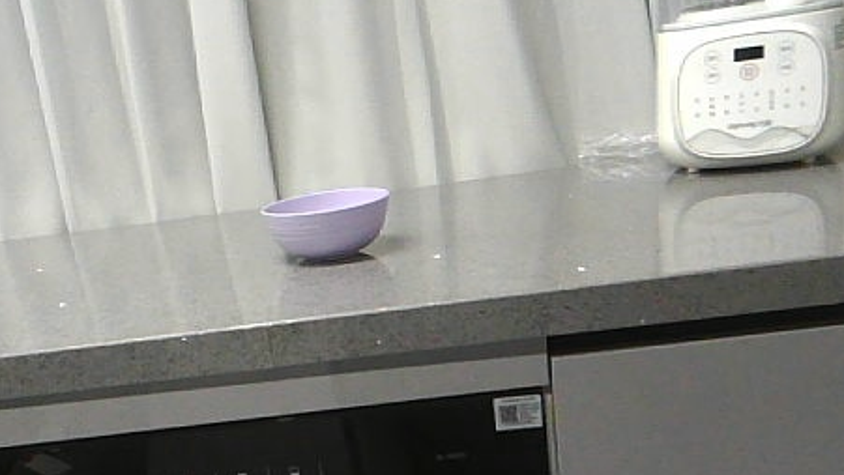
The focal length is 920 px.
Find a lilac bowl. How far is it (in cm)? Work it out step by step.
Location: (334, 225)
Edge pixels: (271, 233), (384, 217)
Size in the image = √((384 - 271)² + (233 - 217)²) = 114 px
Actual size ≈ 11.5 cm
Depth = focal length · actual size / size in the image = 920 · 11.5 / 114 = 92.8 cm
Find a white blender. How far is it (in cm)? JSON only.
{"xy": [753, 19], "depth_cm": 102.0}
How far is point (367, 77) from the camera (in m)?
1.31
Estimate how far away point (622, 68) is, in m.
1.30
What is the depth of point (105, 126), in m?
1.38
